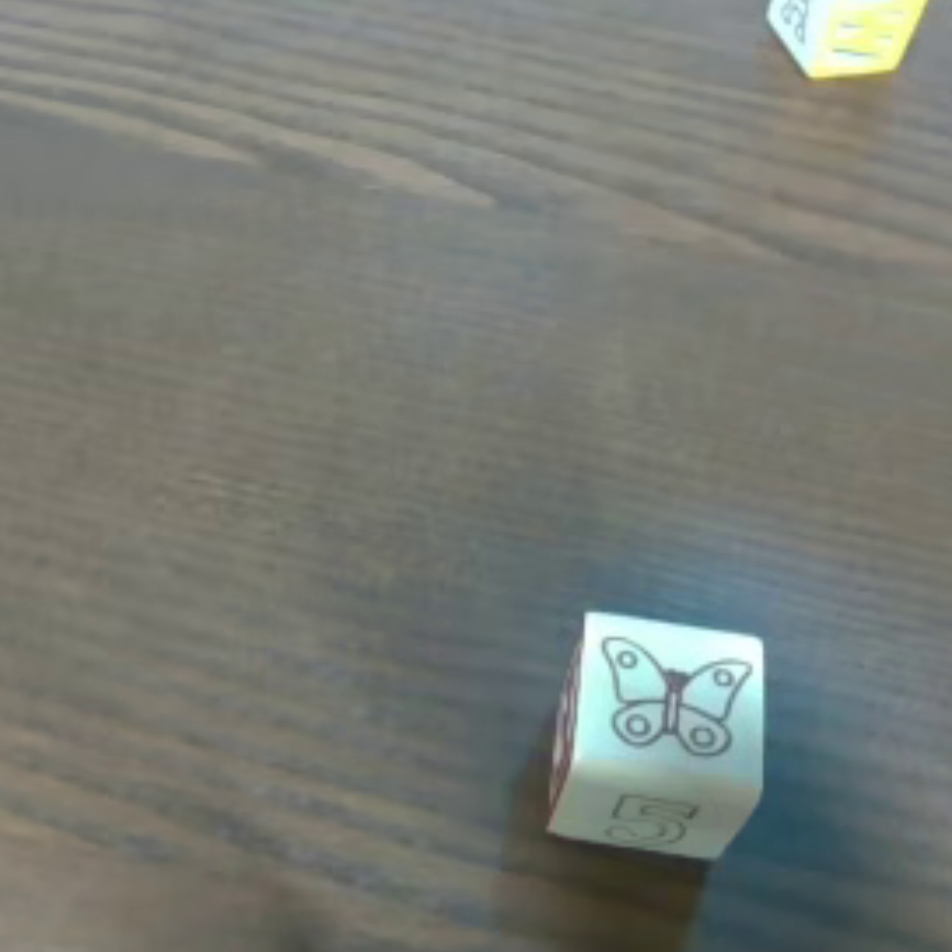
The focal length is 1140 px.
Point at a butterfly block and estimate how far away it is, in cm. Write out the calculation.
Position in the image: (659, 722)
Endpoints: (644, 849), (679, 628)
Size in pixels = √((679 - 644)² + (849 - 628)²) = 224 px
True size ≈ 3.8 cm
Distance from the camera = focal length · true size / size in pixels = 1140 · 3.8 / 224 = 19.3 cm
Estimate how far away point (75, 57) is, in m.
0.309
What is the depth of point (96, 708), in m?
0.209
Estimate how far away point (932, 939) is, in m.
0.196
